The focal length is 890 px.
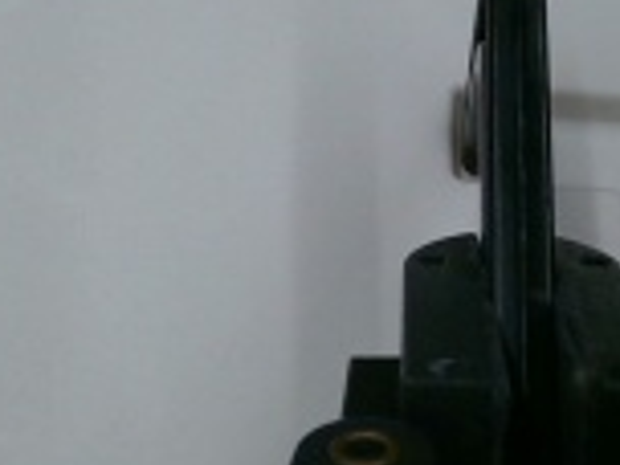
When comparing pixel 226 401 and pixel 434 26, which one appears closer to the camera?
pixel 226 401

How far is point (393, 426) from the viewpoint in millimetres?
73

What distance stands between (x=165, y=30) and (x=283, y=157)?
0.087 feet

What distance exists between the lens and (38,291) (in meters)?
0.112

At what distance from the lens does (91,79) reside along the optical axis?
0.127m

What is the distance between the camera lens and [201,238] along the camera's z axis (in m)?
0.117

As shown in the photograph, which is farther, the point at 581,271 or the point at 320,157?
the point at 320,157

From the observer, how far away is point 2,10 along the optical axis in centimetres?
13.1

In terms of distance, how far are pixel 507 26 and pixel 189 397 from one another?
0.057 m

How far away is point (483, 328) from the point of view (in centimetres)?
8.3

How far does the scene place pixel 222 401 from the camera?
0.107 meters

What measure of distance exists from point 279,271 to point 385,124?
0.090ft

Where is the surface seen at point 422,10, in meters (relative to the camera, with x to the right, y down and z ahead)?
(0.017, -0.034, 0.135)

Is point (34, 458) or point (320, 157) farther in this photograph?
point (320, 157)

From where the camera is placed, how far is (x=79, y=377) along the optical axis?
10.7 centimetres

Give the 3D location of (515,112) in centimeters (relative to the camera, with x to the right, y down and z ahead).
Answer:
(2.3, -1.3, 9.6)

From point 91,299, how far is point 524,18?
62 mm

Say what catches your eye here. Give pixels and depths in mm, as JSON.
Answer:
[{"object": "upright handle", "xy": [515, 75], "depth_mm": 97}, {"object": "lid", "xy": [165, 161], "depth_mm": 122}]
